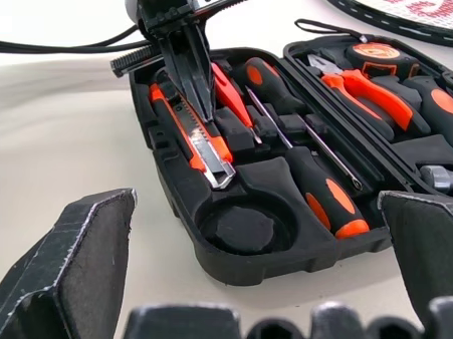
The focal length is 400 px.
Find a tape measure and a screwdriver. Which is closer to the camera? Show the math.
Tape measure: at (376, 59), depth ≈ 37.6 cm
Screwdriver: at (329, 202), depth ≈ 23.7 cm
Comparison: 23.7 < 37.6
Closer: screwdriver
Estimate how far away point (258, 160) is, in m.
0.286
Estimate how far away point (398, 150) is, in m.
0.280
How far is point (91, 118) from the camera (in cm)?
32.5
